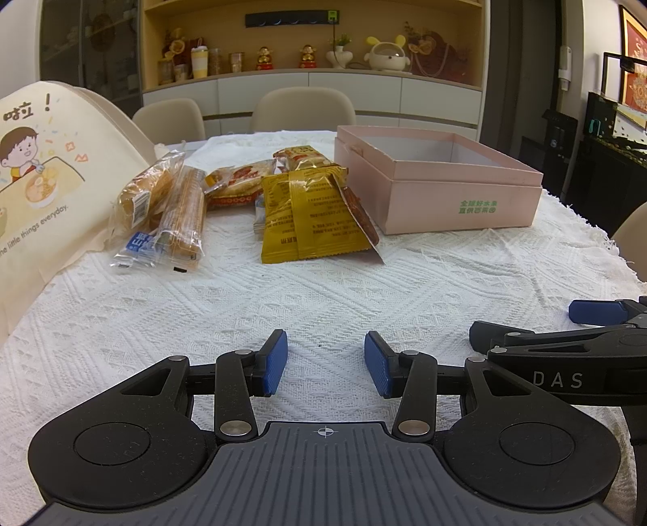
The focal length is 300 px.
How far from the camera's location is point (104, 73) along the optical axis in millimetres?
1018

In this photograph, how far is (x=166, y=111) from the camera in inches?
41.14

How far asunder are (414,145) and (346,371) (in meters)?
0.39

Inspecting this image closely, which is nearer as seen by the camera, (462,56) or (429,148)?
(429,148)

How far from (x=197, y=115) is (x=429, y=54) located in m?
1.18

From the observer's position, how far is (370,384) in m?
0.14

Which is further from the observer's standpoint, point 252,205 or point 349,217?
point 252,205

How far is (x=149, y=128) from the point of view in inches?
41.07

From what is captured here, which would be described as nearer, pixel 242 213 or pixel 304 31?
pixel 242 213

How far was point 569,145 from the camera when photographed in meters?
1.46

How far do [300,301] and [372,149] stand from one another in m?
0.15

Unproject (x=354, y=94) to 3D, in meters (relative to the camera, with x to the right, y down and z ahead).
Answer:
(0.131, -0.752, 1.152)

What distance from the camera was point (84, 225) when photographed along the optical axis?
0.23 meters

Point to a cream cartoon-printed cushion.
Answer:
(45,178)

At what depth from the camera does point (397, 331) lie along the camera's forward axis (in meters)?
0.17

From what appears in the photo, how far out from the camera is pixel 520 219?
27.7 cm

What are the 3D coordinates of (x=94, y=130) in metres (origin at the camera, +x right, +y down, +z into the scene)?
(-0.262, -0.158, 0.243)

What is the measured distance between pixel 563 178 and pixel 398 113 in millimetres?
1448
